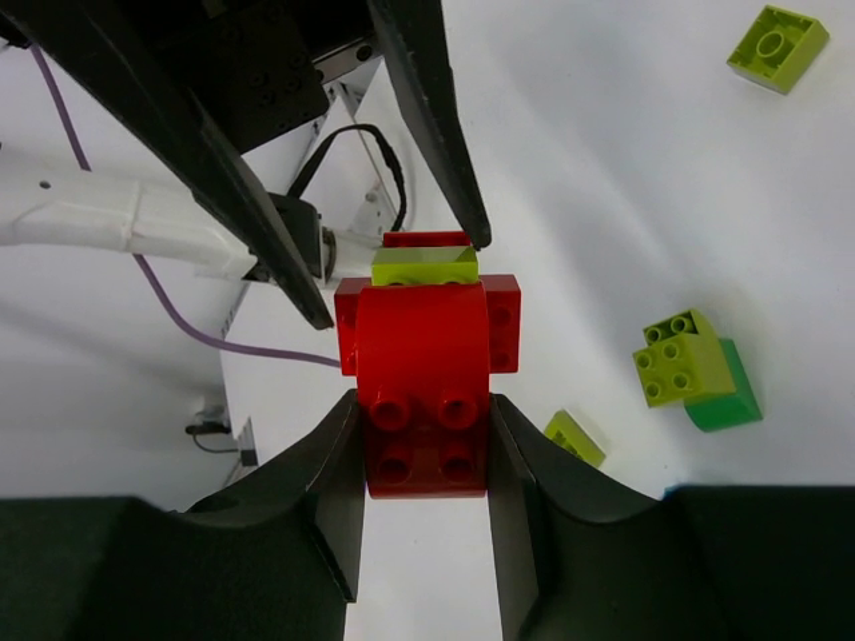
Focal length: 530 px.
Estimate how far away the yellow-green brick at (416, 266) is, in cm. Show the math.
Actual size ≈ 3.1 cm
Edges: (372, 266), (477, 266)
Apparent size = 477 - 372 = 105 px
Depth = focal length · actual size / apparent size = 530 · 3.1 / 105 = 15.6 cm
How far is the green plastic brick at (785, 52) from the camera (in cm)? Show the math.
Actual size ≈ 3.6 cm
Edges: (751, 28), (807, 67)
Apparent size = √((807 - 751)² + (67 - 28)²) = 68 px
Depth = focal length · actual size / apparent size = 530 · 3.6 / 68 = 28.1 cm
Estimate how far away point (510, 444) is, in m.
0.103
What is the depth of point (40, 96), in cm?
67.4
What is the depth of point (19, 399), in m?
1.096
